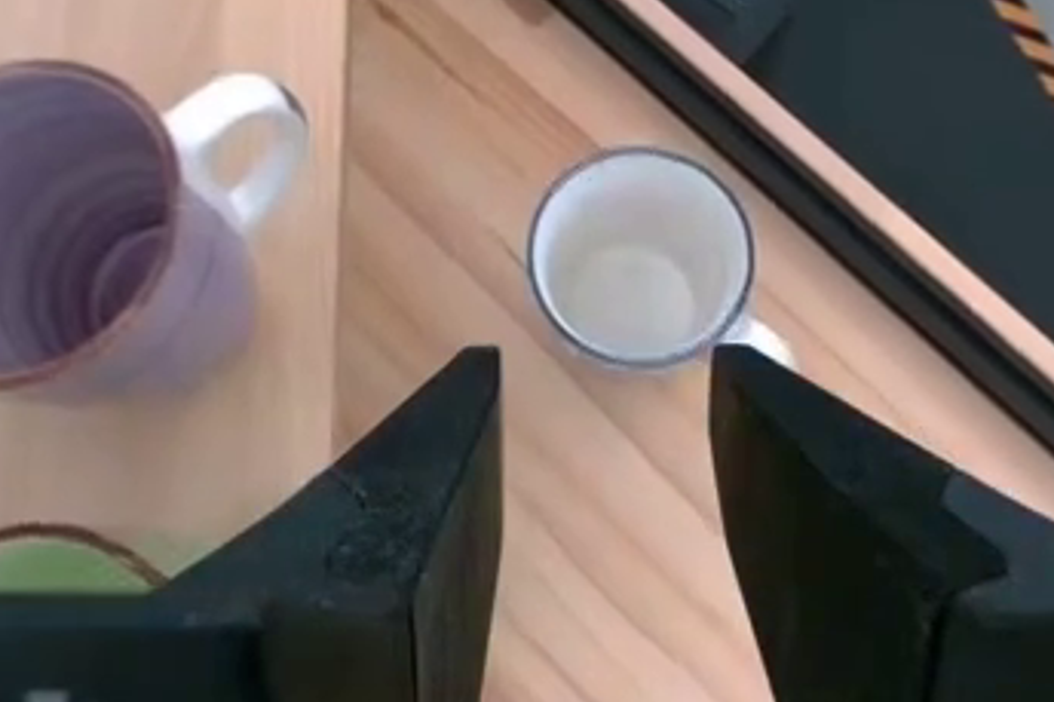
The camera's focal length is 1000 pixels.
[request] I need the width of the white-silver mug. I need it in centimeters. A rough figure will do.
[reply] Around 9 cm.
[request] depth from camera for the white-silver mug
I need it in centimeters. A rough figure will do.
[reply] Around 39 cm.
